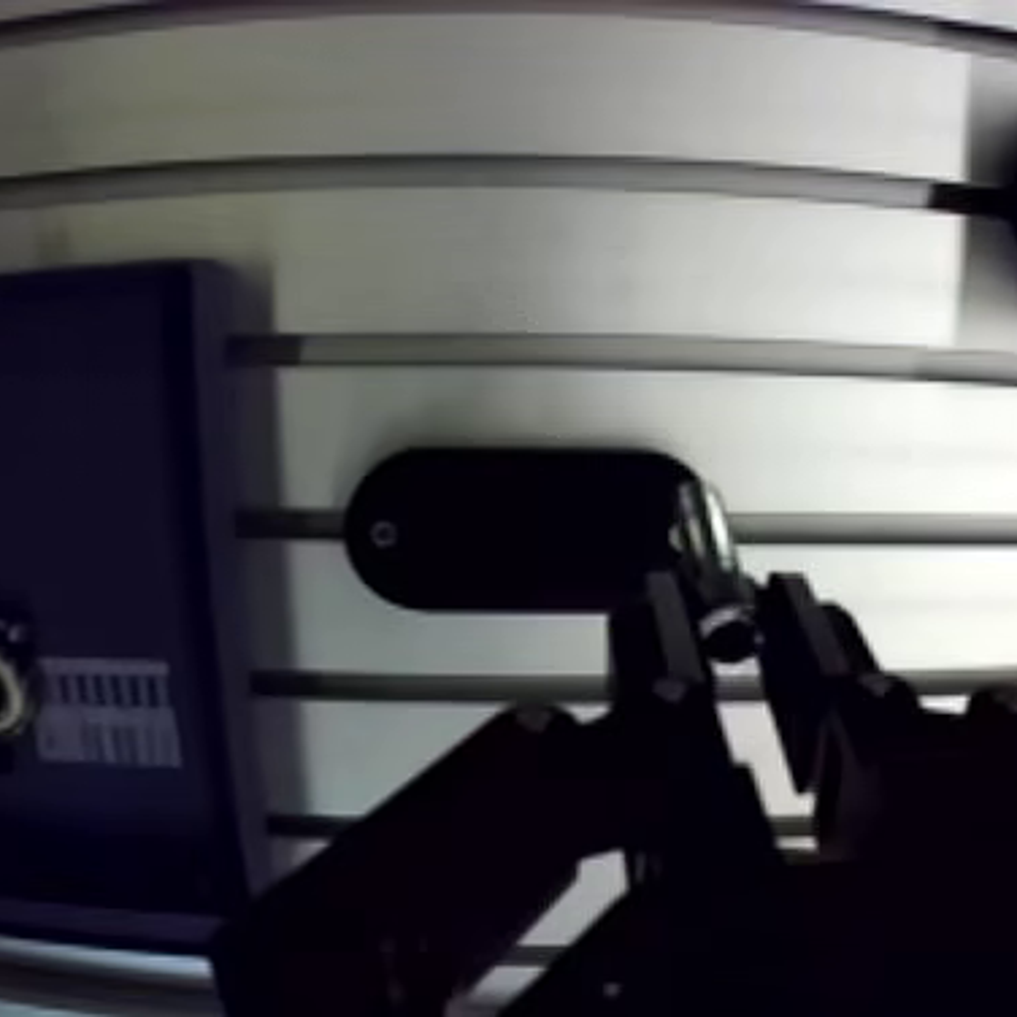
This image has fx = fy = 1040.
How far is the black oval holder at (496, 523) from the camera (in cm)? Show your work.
Real size ≈ 4.4 cm
Edge pixels: (519, 450), (519, 612)
Size in the image = 612 − 450 = 162 px
Distance from the camera = focal length × real size / size in the image = 1040 × 4.4 / 162 = 28.2 cm
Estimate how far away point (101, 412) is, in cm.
28.0
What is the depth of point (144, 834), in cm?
30.9
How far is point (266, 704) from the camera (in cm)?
30.7
